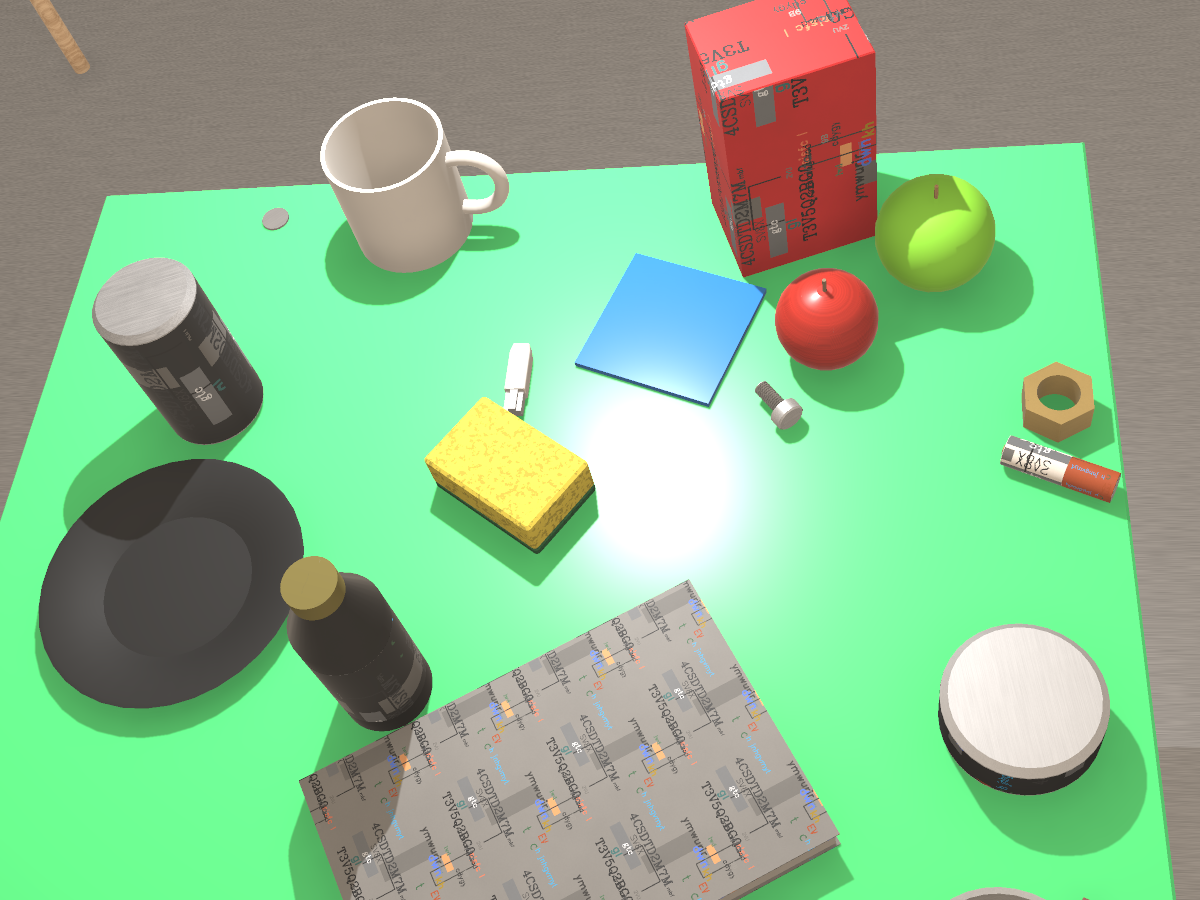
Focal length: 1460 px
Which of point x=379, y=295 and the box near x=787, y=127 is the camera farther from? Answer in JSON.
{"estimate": "point x=379, y=295"}
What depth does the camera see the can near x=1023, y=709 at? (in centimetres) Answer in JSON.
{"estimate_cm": 74.9}
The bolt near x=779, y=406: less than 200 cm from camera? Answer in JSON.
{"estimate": true}
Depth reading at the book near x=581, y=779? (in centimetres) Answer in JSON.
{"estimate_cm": 78.7}
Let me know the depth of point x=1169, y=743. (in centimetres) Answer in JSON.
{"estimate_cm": 162.5}
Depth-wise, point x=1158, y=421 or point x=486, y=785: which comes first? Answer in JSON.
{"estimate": "point x=486, y=785"}
